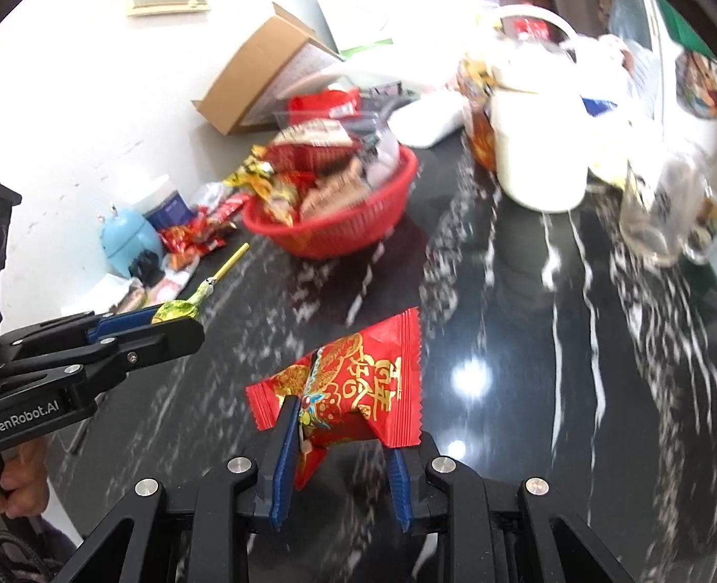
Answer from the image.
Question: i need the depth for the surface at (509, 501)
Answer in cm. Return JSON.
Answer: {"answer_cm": 6.0}

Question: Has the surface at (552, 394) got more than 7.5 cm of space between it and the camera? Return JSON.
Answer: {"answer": true}

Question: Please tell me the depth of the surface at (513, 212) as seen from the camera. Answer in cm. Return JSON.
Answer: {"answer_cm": 27.7}

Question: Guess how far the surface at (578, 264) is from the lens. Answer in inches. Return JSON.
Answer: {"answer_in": 8.4}

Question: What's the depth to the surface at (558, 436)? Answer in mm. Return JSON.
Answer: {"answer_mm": 134}

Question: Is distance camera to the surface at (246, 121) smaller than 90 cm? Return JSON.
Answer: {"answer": true}

